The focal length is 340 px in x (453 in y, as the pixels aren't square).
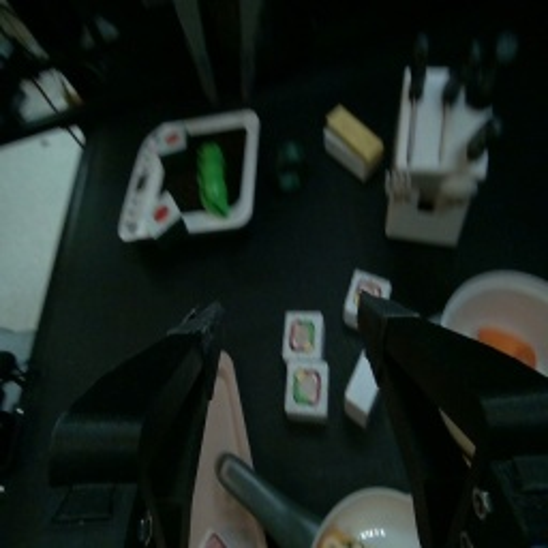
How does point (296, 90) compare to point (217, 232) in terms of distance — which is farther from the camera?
point (296, 90)

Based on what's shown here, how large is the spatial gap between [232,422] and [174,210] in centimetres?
19.4

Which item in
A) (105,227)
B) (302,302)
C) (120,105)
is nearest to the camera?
(302,302)

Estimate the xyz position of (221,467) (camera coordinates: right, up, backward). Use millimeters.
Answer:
(-44, -119, -272)

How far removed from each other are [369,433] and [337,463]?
1.32 inches

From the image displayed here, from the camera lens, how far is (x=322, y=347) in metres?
0.319

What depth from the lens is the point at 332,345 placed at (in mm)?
328

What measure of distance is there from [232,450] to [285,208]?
0.222m

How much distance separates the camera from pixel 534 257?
332 millimetres

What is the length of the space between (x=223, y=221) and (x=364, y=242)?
0.163m

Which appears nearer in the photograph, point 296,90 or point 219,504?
point 219,504

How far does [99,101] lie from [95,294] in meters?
0.307

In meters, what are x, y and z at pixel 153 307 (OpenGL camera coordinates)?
(-0.142, -0.030, -0.387)

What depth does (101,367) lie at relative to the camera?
0.363 meters

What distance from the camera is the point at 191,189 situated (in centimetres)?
43.1

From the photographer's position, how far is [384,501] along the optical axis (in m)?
0.247

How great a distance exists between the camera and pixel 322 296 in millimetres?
355

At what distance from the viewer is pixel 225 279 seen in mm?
387

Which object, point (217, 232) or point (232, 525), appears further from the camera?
point (217, 232)

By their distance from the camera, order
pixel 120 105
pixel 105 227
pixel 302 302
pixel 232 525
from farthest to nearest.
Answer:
pixel 120 105 > pixel 105 227 > pixel 302 302 > pixel 232 525

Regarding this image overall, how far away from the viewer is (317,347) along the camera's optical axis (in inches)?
12.38

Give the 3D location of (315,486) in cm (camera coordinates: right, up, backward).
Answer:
(3.3, -13.2, -27.5)

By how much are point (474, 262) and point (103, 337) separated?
15.97 inches
